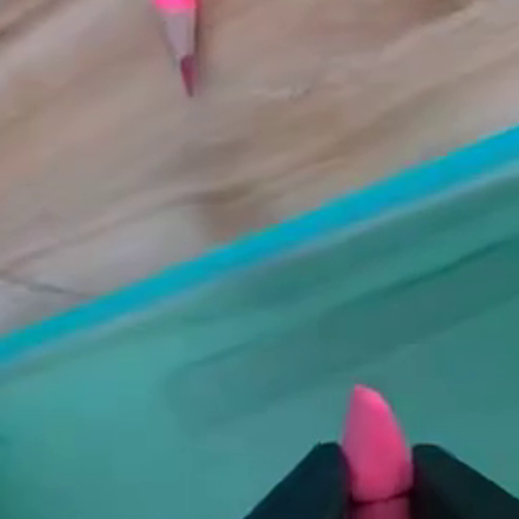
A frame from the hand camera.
The pink eraser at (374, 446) sits toward which compass direction, west or east, if this photo was taken with the camera level and looking north?
A. east B. west
A. east
If the image were mistakenly rotated a full 360 degrees, which side of centre would the pink eraser land on, left or right?
A. left B. right
B. right
